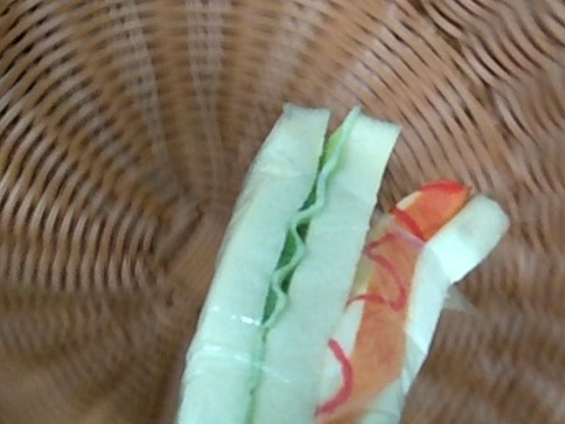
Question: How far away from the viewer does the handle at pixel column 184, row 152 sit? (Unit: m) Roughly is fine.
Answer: not in the image

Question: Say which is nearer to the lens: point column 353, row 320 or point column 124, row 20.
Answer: point column 353, row 320

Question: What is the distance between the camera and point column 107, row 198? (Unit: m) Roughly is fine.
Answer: 0.23

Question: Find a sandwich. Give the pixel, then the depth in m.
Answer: column 298, row 368, 0.12 m

